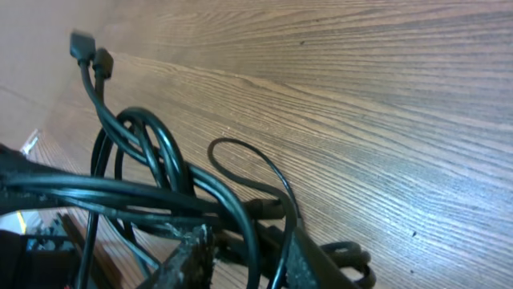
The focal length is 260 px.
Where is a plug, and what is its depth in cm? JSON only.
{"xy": [82, 45], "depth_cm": 15.4}
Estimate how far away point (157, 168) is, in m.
0.11
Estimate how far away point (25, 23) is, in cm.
71.0
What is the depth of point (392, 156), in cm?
24.8
